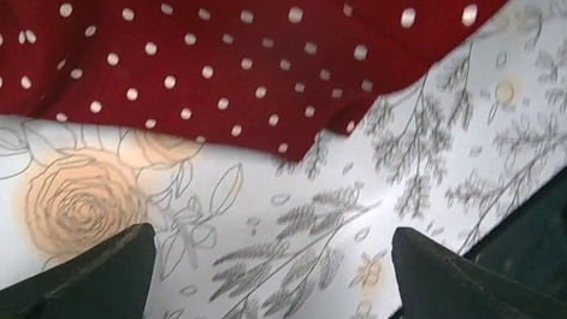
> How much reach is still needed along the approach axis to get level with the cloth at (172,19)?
Around 3.5 cm to go.
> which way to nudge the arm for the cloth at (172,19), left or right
Left, no doubt.
